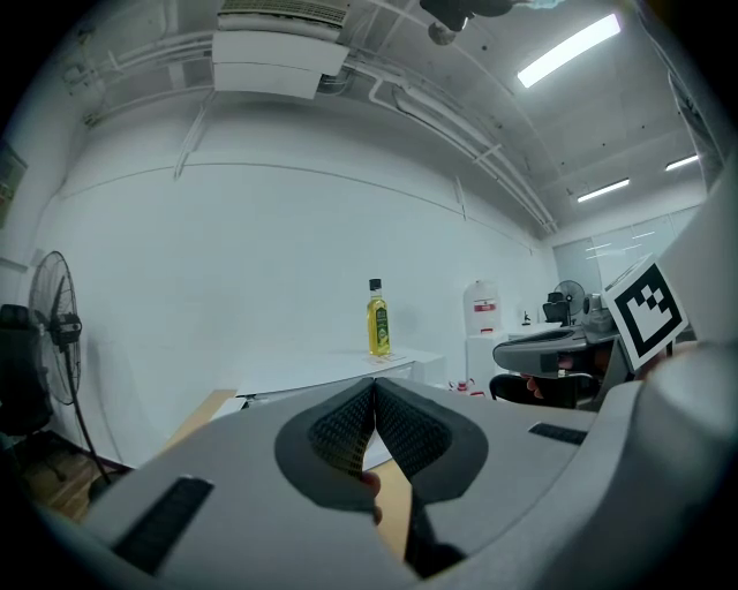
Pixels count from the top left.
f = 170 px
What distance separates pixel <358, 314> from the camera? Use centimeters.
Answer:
104.3 centimeters
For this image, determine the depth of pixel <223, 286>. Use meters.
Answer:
0.736 meters
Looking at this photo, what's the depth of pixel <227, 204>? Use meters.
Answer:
0.773 meters
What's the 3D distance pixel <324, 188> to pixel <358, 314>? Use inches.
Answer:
34.5 inches
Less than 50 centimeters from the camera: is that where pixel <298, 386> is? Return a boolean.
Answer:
true
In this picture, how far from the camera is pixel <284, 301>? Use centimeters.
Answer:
86.8 centimeters
